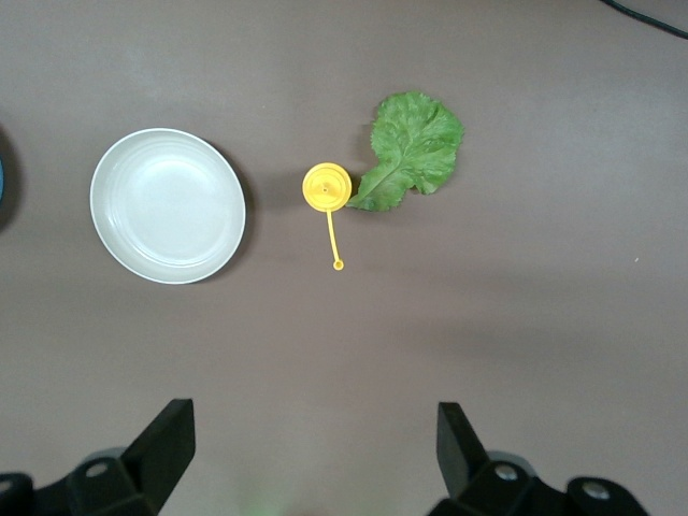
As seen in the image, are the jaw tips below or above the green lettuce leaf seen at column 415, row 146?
Below.
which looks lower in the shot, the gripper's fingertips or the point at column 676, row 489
The point at column 676, row 489.
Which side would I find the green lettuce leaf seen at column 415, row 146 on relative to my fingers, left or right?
Right.
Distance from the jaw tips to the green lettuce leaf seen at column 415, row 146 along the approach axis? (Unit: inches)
14.7 in.
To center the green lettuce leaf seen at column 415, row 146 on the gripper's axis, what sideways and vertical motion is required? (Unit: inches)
Right 3.9 in, up 6.2 in.
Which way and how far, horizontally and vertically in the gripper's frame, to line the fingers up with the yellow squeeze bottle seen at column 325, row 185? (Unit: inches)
Left 0.3 in, up 4.0 in.
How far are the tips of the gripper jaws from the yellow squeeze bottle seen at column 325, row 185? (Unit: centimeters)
26.1 cm.
